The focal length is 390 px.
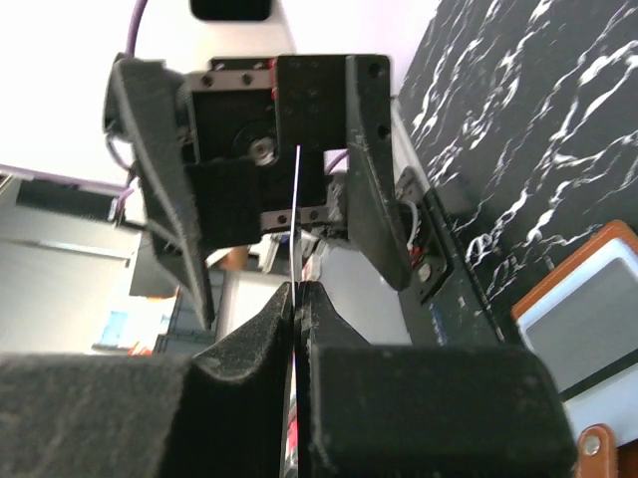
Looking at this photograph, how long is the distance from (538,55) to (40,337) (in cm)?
307.8

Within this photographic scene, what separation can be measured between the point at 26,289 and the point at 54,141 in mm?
2469

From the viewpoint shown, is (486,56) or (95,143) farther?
(95,143)

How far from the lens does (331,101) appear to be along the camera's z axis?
0.21m

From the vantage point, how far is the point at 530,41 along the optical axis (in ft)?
1.16

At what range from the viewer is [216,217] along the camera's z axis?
0.705 feet

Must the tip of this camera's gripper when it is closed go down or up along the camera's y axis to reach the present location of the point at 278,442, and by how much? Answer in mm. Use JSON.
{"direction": "down", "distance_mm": 18}

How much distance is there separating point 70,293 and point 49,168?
7.587ft

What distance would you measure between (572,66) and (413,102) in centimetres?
29.7

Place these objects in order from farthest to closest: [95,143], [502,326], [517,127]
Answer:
1. [95,143]
2. [517,127]
3. [502,326]

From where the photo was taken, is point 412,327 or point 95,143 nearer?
point 412,327

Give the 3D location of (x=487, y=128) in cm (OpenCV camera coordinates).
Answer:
(17.0, -11.5, 39.4)

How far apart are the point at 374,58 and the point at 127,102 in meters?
0.12

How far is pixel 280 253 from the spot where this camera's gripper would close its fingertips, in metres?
1.42

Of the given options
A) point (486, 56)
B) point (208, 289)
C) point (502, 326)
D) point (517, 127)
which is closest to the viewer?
point (208, 289)

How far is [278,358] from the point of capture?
7.3 centimetres

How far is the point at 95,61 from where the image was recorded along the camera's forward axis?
61.2cm

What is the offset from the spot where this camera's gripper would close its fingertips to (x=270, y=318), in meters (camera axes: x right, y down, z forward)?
(-0.004, 0.002, -0.049)

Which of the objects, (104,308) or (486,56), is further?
(104,308)

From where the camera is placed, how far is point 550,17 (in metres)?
0.33

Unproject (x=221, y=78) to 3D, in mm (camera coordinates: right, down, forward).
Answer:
(-49, -83, 197)

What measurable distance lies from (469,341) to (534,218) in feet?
0.42

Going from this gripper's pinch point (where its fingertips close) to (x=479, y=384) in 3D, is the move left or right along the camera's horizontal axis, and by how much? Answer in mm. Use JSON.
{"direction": "right", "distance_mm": 21}

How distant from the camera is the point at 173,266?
192 mm

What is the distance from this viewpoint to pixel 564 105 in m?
0.30

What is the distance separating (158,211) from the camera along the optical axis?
191mm

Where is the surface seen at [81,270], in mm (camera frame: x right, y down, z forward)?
(-1682, 195, 2742)
